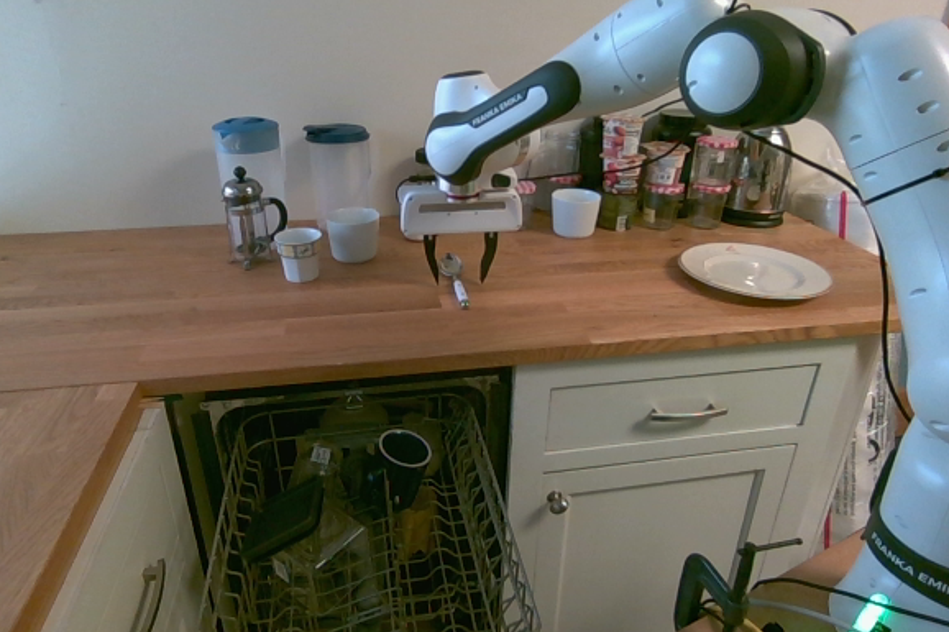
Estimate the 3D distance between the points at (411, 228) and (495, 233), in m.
0.140
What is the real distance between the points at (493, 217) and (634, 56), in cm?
41.2
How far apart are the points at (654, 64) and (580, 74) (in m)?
0.083
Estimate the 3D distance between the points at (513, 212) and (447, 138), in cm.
24.4
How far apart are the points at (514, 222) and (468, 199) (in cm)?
9.1
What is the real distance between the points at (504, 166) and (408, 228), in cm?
21.8
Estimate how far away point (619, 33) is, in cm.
70.5
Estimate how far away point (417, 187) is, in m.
1.052
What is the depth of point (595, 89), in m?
0.741
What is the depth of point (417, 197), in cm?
104.5
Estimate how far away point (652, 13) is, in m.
0.673
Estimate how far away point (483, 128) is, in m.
0.825
